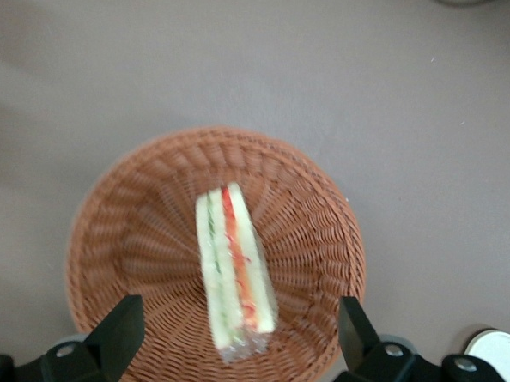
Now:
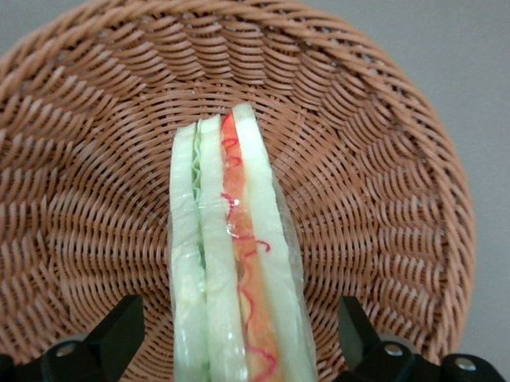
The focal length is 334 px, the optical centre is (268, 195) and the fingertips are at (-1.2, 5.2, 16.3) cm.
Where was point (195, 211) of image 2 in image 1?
[212, 244]
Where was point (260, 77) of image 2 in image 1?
[242, 165]
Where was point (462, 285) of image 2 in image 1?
[359, 275]
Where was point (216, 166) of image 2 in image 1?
[221, 220]
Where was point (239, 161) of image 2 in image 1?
[233, 217]
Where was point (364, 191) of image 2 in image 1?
[308, 223]
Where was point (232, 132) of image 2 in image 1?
[228, 200]
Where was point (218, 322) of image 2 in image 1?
[227, 295]
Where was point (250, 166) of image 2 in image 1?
[239, 219]
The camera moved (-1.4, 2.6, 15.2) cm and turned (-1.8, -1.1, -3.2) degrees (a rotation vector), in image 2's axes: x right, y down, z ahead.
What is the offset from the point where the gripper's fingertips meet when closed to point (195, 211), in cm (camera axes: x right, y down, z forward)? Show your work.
Same point in image 1: (212, 244)
Lens distortion: small
With the camera's turn undone = (212, 244) rotated by (1.8, 1.1, 3.2) degrees = (216, 230)
Disparity in x = 216 − 195 = 21 px
Pixels from centre = 216 − 268 = -52 px
Depth = (focal length × move right − pixels from centre × move ahead) ÷ disparity = (334 × (-1.4) − (-52) × 15.2) ÷ 21 = (-467.6 − (-790.4)) ÷ 21 = 322.8 ÷ 21 = 15.4 cm
Right of the camera = (x − centre x) × depth ÷ focal length = (195 − 268) × 15.4 ÷ 334 = -3.4 cm
Down from the camera = (y − centre y) × depth ÷ focal length = (211 − 195) × 15.4 ÷ 334 = 0.7 cm
From the fingertips = (right, down, depth) − fingertips = (-3.4, 0.7, 15.4) − (-1.2, 5.2, 16.3) = (-2.2, -4.5, -0.9) cm
If I closed now, would that point be between the fingertips? no
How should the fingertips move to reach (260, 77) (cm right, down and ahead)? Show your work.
Same point in image 1: (242, 165)
Lens distortion: small
With the camera's turn undone = (242, 165) rotated by (1.8, 1.1, 3.2) degrees = (250, 153)
Disparity in y = 153 − 77 = 76 px
Pixels from centre = 153 − 195 = -42 px
Depth = (focal length × move down − pixels from centre × move ahead) ÷ disparity = (334 × 2.6 − (-42) × 15.2) ÷ 76 = (868.4 − (-638.4)) ÷ 76 = 1506.8 ÷ 76 = 19.8 cm
Right of the camera = (x − centre x) × depth ÷ focal length = (260 − 268) × 19.8 ÷ 334 = -0.5 cm
Down from the camera = (y − centre y) × depth ÷ focal length = (77 − 195) × 19.8 ÷ 334 = -7.0 cm
From the fingertips = (right, down, depth) − fingertips = (-0.5, -7.0, 19.8) − (-1.2, 5.2, 16.3) = (0.7, -12.2, 3.5) cm
If I closed now, would that point be between the fingertips? no
